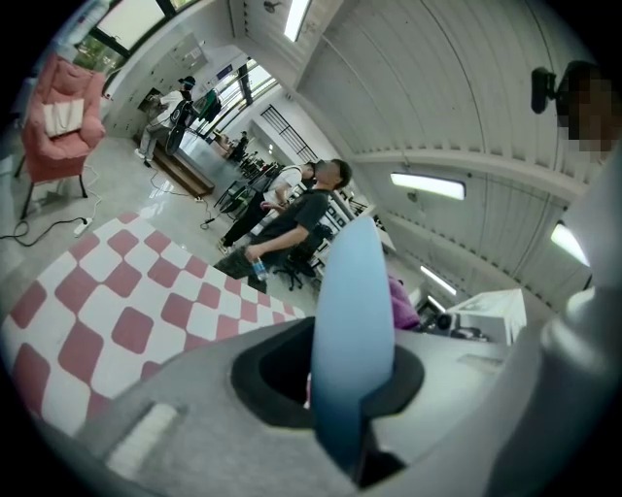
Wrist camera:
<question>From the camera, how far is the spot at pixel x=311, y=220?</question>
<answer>90 cm</answer>
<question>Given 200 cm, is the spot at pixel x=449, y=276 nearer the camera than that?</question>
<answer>nope</answer>
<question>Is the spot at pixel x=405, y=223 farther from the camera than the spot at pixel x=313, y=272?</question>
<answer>yep</answer>
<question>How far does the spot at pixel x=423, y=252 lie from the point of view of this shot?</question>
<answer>392 cm</answer>
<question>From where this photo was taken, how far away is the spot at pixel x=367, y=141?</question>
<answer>245 cm</answer>
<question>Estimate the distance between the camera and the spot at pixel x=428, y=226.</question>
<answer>303 cm</answer>
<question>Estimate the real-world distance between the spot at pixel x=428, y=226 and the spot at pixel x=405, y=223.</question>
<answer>73 cm</answer>
